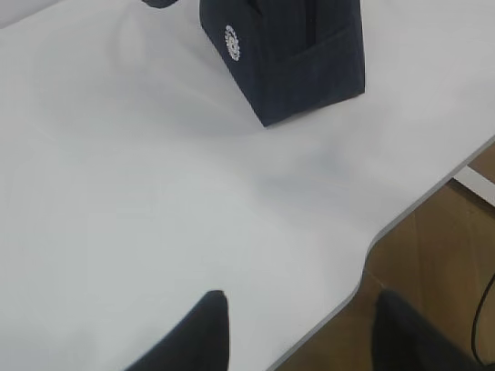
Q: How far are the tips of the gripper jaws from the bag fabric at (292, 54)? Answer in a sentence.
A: It's 35.1 centimetres.
